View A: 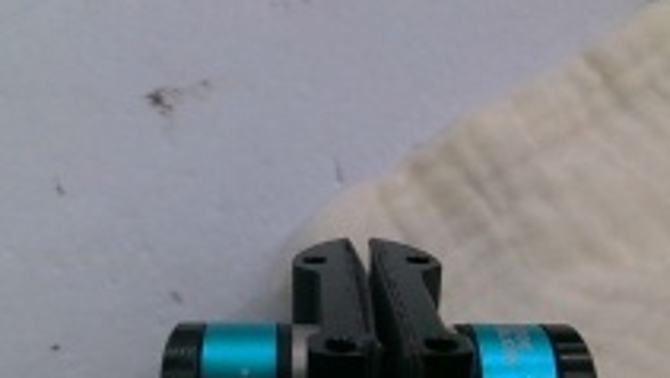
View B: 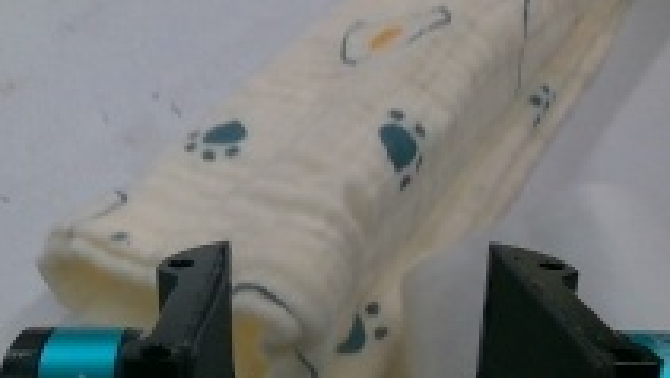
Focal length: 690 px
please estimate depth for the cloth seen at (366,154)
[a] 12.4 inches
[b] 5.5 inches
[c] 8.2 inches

b

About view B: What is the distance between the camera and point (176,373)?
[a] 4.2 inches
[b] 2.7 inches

b

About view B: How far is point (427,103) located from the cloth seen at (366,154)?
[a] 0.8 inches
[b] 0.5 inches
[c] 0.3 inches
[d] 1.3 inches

d

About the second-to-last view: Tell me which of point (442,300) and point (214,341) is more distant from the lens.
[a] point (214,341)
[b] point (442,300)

b

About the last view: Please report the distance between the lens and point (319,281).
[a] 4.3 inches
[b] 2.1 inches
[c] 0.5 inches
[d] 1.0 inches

a

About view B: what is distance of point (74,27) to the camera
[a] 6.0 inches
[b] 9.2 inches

b

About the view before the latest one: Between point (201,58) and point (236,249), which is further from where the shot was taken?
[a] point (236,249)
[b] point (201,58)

b

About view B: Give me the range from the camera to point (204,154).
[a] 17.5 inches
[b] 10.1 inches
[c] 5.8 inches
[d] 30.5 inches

c

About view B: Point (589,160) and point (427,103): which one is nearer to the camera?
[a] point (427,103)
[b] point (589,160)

a

